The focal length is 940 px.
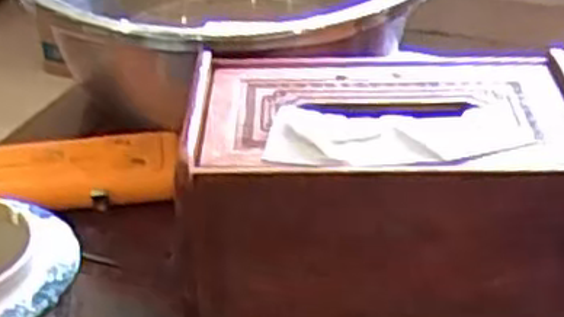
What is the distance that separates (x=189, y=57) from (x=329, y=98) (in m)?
0.105

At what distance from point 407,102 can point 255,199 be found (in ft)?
0.385

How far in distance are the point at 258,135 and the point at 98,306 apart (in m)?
0.141

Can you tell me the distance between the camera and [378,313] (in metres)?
0.511

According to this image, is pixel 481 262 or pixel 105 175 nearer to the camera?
pixel 481 262

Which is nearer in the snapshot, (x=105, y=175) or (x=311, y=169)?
(x=311, y=169)

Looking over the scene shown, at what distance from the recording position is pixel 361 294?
50.5cm

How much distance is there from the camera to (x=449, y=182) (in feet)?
1.531

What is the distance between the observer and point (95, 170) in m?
0.616

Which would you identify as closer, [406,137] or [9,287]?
[9,287]

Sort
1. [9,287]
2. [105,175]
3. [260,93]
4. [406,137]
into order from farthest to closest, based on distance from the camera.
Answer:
[105,175] > [260,93] > [406,137] > [9,287]

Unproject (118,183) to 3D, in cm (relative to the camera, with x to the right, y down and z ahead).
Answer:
(-10.7, 1.7, 61.3)

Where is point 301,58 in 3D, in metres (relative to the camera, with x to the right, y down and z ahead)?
(0.012, -0.061, 0.571)

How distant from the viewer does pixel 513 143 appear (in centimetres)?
48.6

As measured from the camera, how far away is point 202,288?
50.1 centimetres

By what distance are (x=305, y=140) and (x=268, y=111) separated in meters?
0.045

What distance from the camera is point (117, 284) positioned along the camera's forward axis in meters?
0.558

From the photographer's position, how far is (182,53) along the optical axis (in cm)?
59.2

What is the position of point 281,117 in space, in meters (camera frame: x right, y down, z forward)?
(0.000, -0.022, 0.500)

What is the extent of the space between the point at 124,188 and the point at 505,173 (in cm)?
26.0

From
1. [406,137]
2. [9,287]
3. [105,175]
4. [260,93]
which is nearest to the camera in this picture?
[9,287]

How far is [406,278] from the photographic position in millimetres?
500

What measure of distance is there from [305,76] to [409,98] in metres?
0.063
